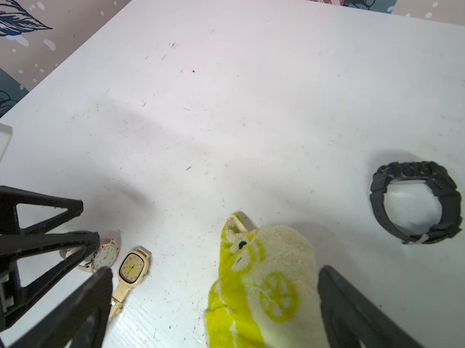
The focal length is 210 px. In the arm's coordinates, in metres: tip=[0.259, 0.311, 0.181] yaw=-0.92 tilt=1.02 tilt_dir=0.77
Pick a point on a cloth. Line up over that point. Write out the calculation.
Cloth: pixel (268, 283)
Going straight down, the gripper lands at: (239, 285)
Gap right in the image ≈ 0.023 m
Gap up in the image ≈ 0.001 m
Image right, in the arm's axes = (cos(yaw), sin(yaw)) = (cos(-0.92), sin(-0.92)) = (0.606, -0.796)
Image up, in the arm's axes = (-sin(yaw), cos(yaw)) = (0.796, 0.606)
Move = gap right * image right + gap up * image up = 0.023 * (0.606, -0.796) + 0.001 * (0.796, 0.606) = (0.015, -0.018) m
Target = tip + move = (0.259, 0.311) + (0.015, -0.018) = (0.274, 0.293) m
Length of the move = sqrt(0.015^2 + (-0.018)^2) = 0.023 m
Lined up already (within 0.02 m)? 0.023 >= 0.02, so no
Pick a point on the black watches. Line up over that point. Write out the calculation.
Black watches: pixel (413, 170)
Going straight down, the gripper lands at: (239, 285)
Gap right in the image ≈ 0.178 m
Gap up in the image ≈ 0.096 m
Image right, in the arm's axes = (cos(yaw), sin(yaw)) = (cos(-0.92), sin(-0.92)) = (0.606, -0.796)
Image up, in the arm's axes = (-sin(yaw), cos(yaw)) = (0.796, 0.606)
Move = gap right * image right + gap up * image up = 0.178 * (0.606, -0.796) + 0.096 * (0.796, 0.606) = (0.184, -0.084) m
Target = tip + move = (0.259, 0.311) + (0.184, -0.084) = (0.443, 0.227) m
Length of the move = sqrt(0.184^2 + (-0.084)^2) = 0.202 m
Lined up already (within 0.02 m)? 0.202 >= 0.02, so no
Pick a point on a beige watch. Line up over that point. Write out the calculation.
Beige watch: pixel (133, 269)
Going straight down, the gripper lands at: (239, 285)
Gap right in the image ≈ -0.132 m
Gap up in the image ≈ 0.016 m
Image right, in the arm's axes = (cos(yaw), sin(yaw)) = (cos(-0.92), sin(-0.92)) = (0.606, -0.796)
Image up, in the arm's axes = (-sin(yaw), cos(yaw)) = (0.796, 0.606)
Move = gap right * image right + gap up * image up = -0.132 * (0.606, -0.796) + 0.016 * (0.796, 0.606) = (-0.067, 0.115) m
Target = tip + move = (0.259, 0.311) + (-0.067, 0.115) = (0.192, 0.426) m
Length of the move = sqrt((-0.067)^2 + 0.115^2) = 0.133 m
Lined up already (within 0.02 m)? 0.133 >= 0.02, so no
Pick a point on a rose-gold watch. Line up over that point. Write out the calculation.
Rose-gold watch: pixel (107, 254)
Going straight down, the gripper lands at: (239, 285)
Gap right in the image ≈ -0.167 m
Gap up in the image ≈ 0.032 m
Image right, in the arm's axes = (cos(yaw), sin(yaw)) = (cos(-0.92), sin(-0.92)) = (0.606, -0.796)
Image up, in the arm's axes = (-sin(yaw), cos(yaw)) = (0.796, 0.606)
Move = gap right * image right + gap up * image up = -0.167 * (0.606, -0.796) + 0.032 * (0.796, 0.606) = (-0.076, 0.152) m
Target = tip + move = (0.259, 0.311) + (-0.076, 0.152) = (0.183, 0.463) m
Length of the move = sqrt((-0.076)^2 + 0.152^2) = 0.170 m
Lined up already (within 0.02 m)? 0.170 >= 0.02, so no
